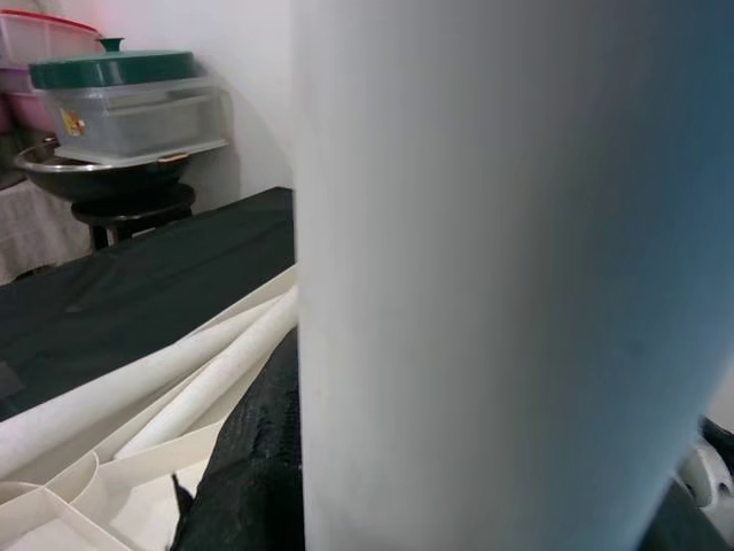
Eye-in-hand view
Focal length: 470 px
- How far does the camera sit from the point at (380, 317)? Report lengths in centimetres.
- 5.5 cm
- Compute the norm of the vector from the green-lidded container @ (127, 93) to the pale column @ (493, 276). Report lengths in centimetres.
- 97.5 cm
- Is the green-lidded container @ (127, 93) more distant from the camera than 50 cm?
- yep
